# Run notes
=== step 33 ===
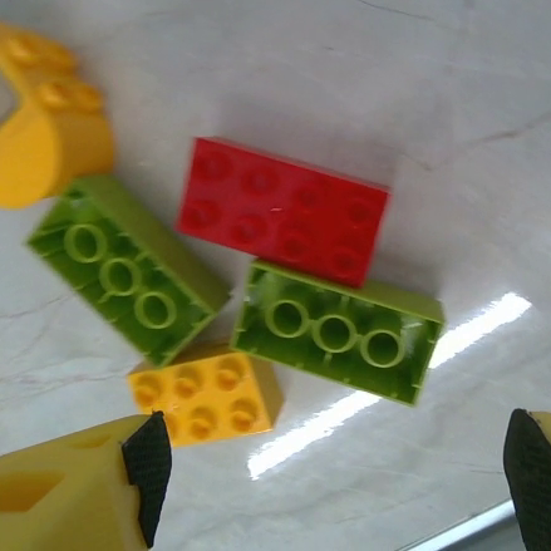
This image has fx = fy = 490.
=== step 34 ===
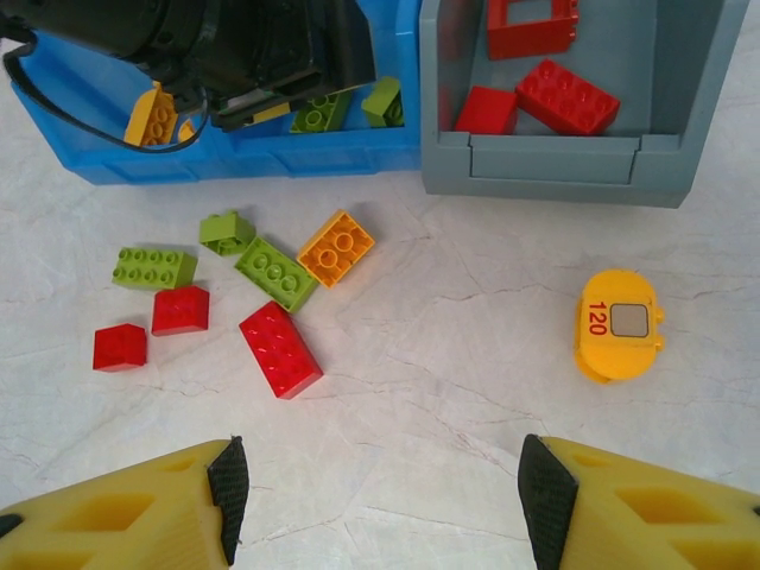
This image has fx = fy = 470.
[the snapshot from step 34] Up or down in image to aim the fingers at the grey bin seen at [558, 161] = up
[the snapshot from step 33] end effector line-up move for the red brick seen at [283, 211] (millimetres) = left: 16, then up: 16
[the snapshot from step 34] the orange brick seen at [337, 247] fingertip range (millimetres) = 243
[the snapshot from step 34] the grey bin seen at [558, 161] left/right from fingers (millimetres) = right: 104
